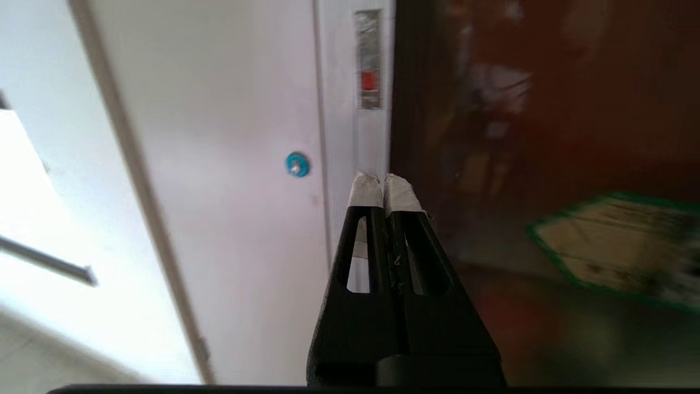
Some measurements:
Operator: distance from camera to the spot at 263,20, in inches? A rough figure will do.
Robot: 23 in
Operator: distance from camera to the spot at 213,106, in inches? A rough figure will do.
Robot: 29 in
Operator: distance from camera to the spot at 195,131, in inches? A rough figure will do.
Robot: 31 in
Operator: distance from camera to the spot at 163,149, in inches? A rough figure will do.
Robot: 34 in
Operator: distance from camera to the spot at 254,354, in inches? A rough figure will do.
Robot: 45 in
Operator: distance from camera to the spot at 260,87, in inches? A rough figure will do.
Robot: 26 in
